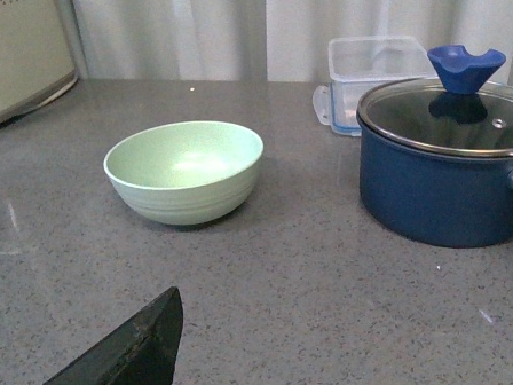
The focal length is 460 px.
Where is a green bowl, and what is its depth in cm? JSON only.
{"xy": [183, 172], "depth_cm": 44.6}
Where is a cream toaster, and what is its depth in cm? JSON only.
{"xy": [16, 65], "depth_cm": 59.0}
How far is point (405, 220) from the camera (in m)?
0.37
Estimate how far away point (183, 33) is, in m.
0.72
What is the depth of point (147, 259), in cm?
35.3
